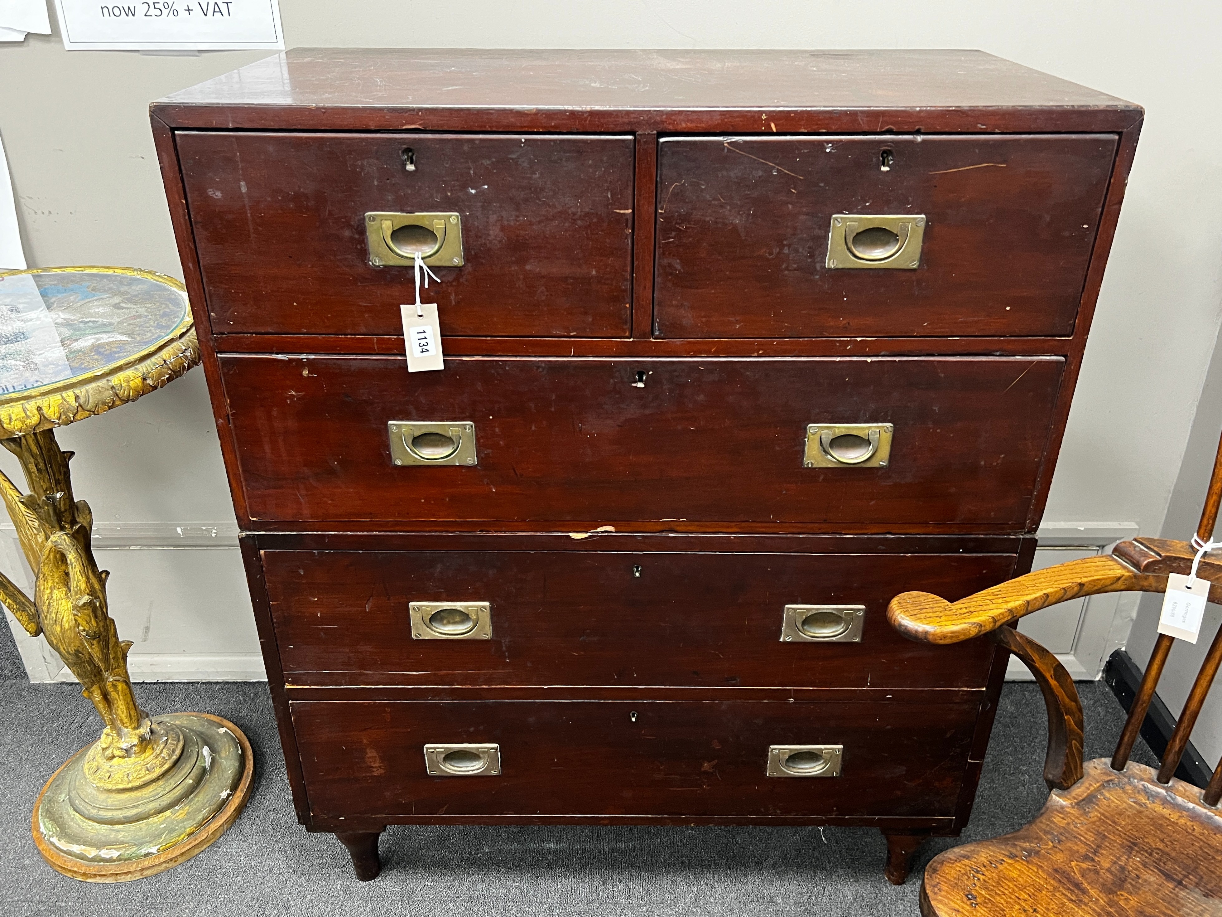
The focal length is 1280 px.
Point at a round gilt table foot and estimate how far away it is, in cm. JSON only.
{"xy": [143, 798], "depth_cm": 170.6}
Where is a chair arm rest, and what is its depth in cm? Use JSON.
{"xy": [1012, 599], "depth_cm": 120.2}
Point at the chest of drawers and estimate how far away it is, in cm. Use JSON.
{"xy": [636, 417], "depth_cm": 127.1}
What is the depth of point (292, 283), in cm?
120.5
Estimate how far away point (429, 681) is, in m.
1.437
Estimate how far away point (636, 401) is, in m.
1.263
